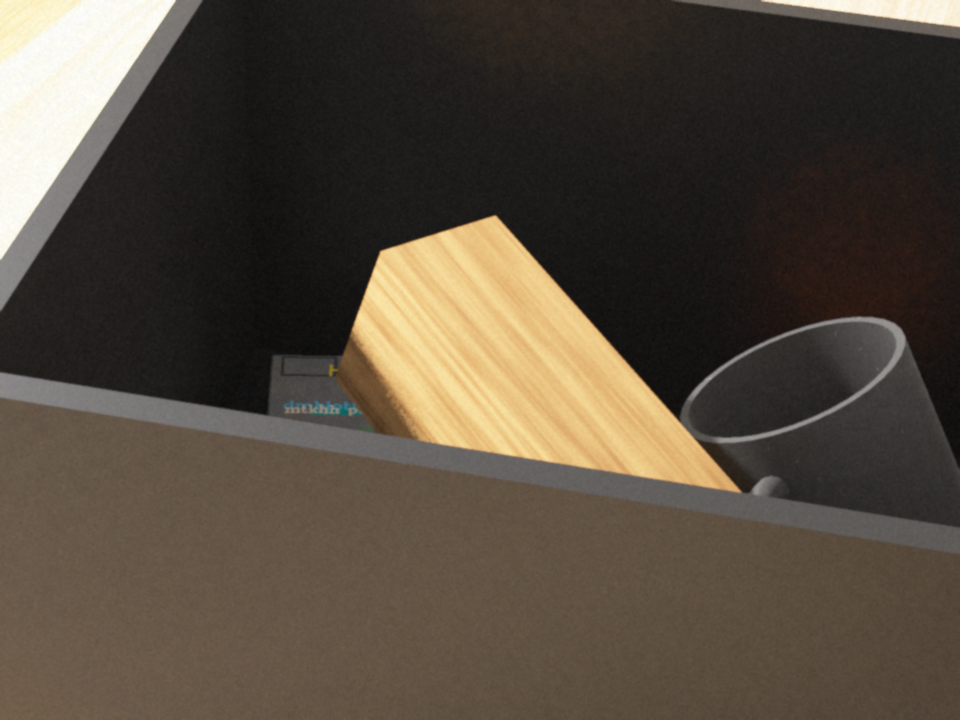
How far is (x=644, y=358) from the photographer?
811mm

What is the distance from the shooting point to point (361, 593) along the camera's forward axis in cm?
51.4

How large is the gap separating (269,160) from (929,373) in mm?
315

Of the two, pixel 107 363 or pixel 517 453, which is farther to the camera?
pixel 107 363

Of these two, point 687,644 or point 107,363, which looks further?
point 107,363

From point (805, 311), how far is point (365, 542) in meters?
0.339

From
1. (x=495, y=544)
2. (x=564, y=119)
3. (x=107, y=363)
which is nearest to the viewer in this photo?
(x=495, y=544)

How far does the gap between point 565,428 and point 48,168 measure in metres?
0.512

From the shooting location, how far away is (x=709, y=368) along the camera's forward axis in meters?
0.808

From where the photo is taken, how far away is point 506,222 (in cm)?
77.6

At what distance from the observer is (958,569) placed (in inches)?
18.31

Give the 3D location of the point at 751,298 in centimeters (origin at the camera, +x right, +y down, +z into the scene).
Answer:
(12.3, -2.8, 77.8)

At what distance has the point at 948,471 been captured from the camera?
1.933ft

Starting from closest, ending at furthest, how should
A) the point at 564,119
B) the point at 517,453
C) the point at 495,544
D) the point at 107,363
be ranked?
the point at 495,544 → the point at 517,453 → the point at 107,363 → the point at 564,119

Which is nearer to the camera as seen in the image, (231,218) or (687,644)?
(687,644)

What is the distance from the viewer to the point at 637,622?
50.1 cm

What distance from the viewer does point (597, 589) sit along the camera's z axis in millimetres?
495

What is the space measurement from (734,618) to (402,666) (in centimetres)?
10.7

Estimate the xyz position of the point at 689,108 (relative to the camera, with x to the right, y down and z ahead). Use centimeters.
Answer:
(8.8, -10.5, 72.3)

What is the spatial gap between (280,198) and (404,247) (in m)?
0.218

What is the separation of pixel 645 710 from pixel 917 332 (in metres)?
0.312

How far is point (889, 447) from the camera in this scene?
0.569 metres

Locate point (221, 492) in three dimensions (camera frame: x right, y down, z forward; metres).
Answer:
(-0.075, 0.038, 0.498)
